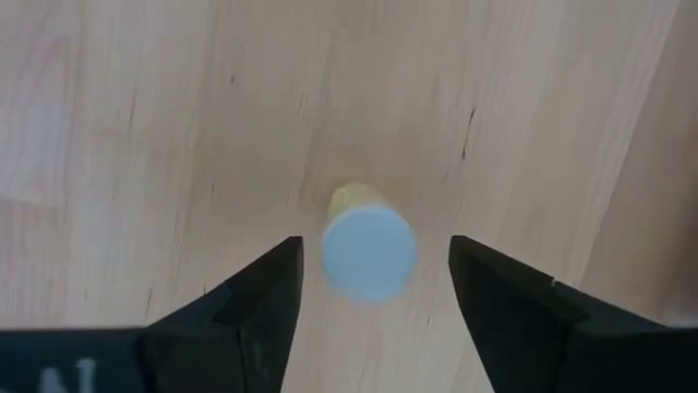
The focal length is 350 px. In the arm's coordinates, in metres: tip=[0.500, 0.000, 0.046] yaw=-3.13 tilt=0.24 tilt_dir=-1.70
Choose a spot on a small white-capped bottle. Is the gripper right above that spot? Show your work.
Small white-capped bottle: pixel (369, 253)
Where the gripper would land: (382, 254)
Gap right in the picture ≈ -0.005 m
Gap up in the picture ≈ 0.005 m
Picture right, in the arm's axes = (cos(yaw), sin(yaw)) = (cos(-3.13), sin(-3.13)) = (-1.000, -0.012)
Picture up, in the arm's axes = (-sin(yaw), cos(yaw)) = (0.012, -1.000)
Move = gap right × picture right + gap up × picture up = -0.005 × (-1.000, -0.012) + 0.005 × (0.012, -1.000) = (0.005, -0.005) m
Target = tip + move = (0.500, 0.000) + (0.005, -0.005) = (0.505, -0.005) m
Distance to move = √(0.005² + (-0.005)²) = 0.007 m
Lined up (within 0.02 m)? 0.007 < 0.02, so yes
